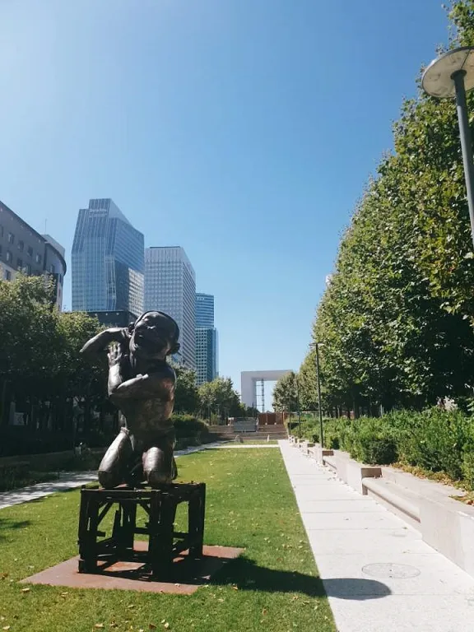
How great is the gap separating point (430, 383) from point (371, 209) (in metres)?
7.70

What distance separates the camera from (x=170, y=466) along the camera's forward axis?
6582 mm

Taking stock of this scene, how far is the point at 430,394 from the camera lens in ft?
47.3

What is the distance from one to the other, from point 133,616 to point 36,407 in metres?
39.1

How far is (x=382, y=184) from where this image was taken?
1588 centimetres

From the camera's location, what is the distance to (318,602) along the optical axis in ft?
17.3

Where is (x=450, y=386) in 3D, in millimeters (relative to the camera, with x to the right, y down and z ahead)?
(5650, 1862, 13969)

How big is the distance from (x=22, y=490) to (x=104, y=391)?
850 inches

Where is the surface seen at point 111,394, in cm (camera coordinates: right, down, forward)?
(-162, 101, 682)

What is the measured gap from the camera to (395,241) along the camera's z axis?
13.8 metres

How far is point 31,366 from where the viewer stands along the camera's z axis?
24.0 m

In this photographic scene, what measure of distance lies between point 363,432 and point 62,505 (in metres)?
8.20

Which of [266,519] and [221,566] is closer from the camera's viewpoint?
[221,566]

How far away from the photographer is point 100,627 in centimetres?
462

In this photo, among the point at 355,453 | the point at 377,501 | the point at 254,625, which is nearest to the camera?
the point at 254,625

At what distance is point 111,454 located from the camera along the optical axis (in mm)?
6762

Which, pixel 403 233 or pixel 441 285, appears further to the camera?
pixel 403 233

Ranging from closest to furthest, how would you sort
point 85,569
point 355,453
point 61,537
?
point 85,569 → point 61,537 → point 355,453

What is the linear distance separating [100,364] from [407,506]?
5787 mm

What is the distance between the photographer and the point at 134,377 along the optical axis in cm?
698

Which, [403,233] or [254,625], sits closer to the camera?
[254,625]

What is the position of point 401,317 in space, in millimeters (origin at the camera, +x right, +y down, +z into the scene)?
(4113, 31, 13227)

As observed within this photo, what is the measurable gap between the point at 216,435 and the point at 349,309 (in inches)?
1681
